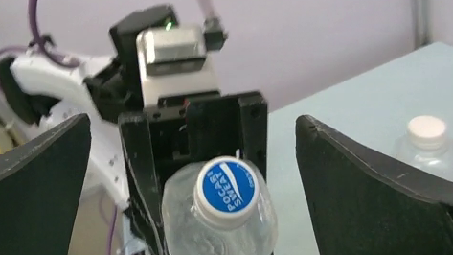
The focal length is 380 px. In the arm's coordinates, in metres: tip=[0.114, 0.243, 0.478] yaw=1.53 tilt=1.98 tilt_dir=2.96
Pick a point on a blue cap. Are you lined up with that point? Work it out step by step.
Blue cap: pixel (226, 193)
Where the gripper would land if lowered straight down: below the picture
Offset right in the picture ≈ 0.004 m
Offset up in the picture ≈ -0.002 m
Picture right, in the arm's axes = (cos(yaw), sin(yaw)) = (cos(1.53), sin(1.53)) = (0.041, 0.999)
Picture up, in the arm's axes = (-sin(yaw), cos(yaw)) = (-0.999, 0.041)
Move = offset right × picture right + offset up × picture up = 0.004 × (0.041, 0.999) + (-0.002) × (-0.999, 0.041) = (0.002, 0.004) m
Target = tip + move = (0.114, 0.243) + (0.002, 0.004) = (0.116, 0.247) m
Length of the move = √(0.002² + 0.004²) = 0.004 m
Lined up (within 0.02 m)? 0.004 < 0.02, so yes
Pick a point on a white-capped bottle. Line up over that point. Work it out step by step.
White-capped bottle: pixel (427, 135)
Where the gripper would land if lowered straight down: below the picture
Offset right in the picture ≈ 0.197 m
Offset up in the picture ≈ 0.215 m
Picture right, in the arm's axes = (cos(yaw), sin(yaw)) = (cos(1.53), sin(1.53)) = (0.041, 0.999)
Picture up, in the arm's axes = (-sin(yaw), cos(yaw)) = (-0.999, 0.041)
Move = offset right × picture right + offset up × picture up = 0.197 × (0.041, 0.999) + 0.215 × (-0.999, 0.041) = (-0.207, 0.206) m
Target = tip + move = (0.114, 0.243) + (-0.207, 0.206) = (-0.093, 0.449) m
Length of the move = √((-0.207)² + 0.206²) = 0.292 m
Lined up before the move (within 0.02 m)? 0.292 ≥ 0.02, so no
